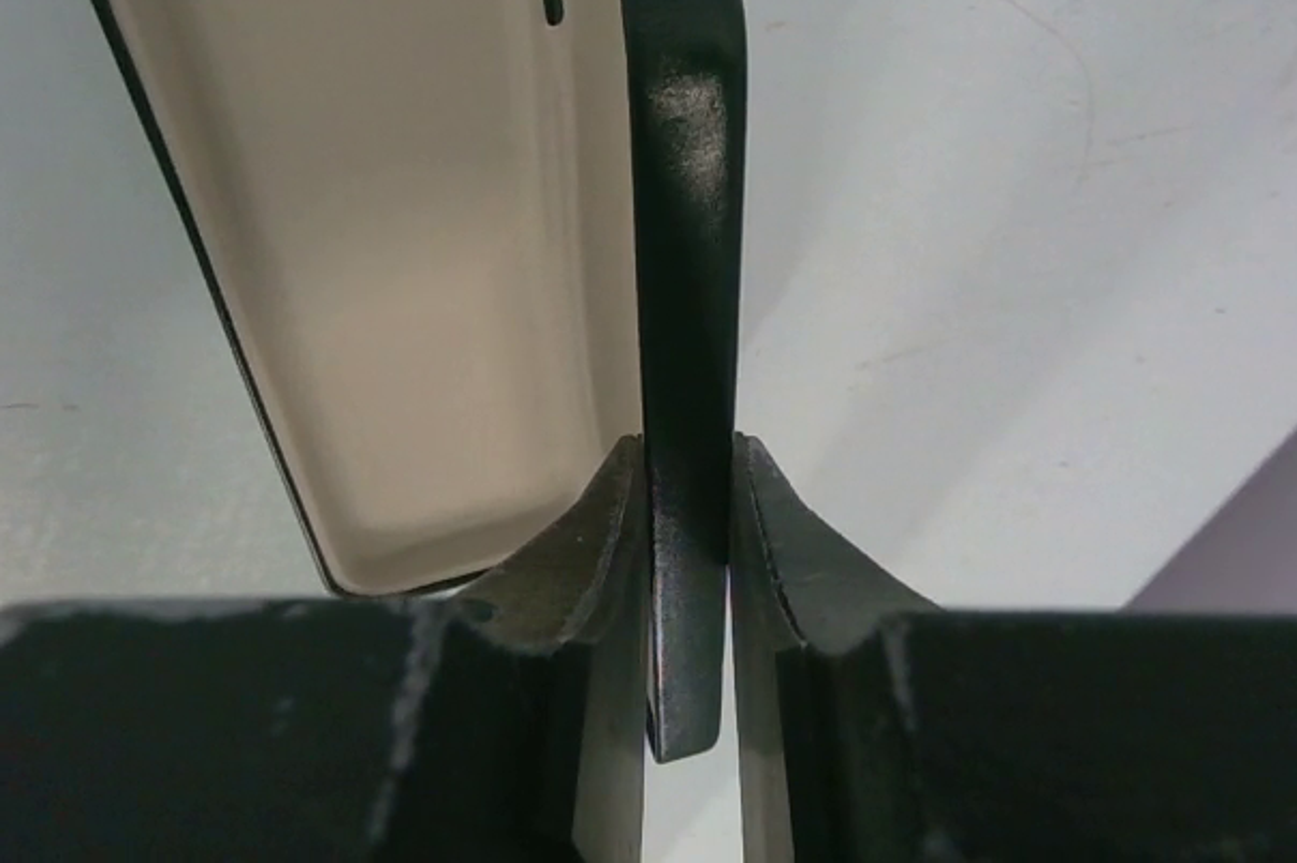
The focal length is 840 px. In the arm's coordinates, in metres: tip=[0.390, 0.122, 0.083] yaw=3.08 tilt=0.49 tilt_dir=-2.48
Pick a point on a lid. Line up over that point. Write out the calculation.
Lid: pixel (389, 106)
Going straight down, the gripper lands at: (598, 300)
Gap right in the picture ≈ -0.037 m
Gap up in the picture ≈ 0.049 m
Picture right, in the arm's axes = (cos(yaw), sin(yaw)) = (cos(3.08), sin(3.08)) = (-0.998, 0.062)
Picture up, in the arm's axes = (-sin(yaw), cos(yaw)) = (-0.062, -0.998)
Move = gap right * picture right + gap up * picture up = -0.037 * (-0.998, 0.062) + 0.049 * (-0.062, -0.998) = (0.034, -0.051) m
Target = tip + move = (0.390, 0.122) + (0.034, -0.051) = (0.424, 0.071) m
Length of the move = sqrt(0.034^2 + (-0.051)^2) = 0.061 m
Lined up to begin with (within 0.02 m)? 0.061 >= 0.02, so no
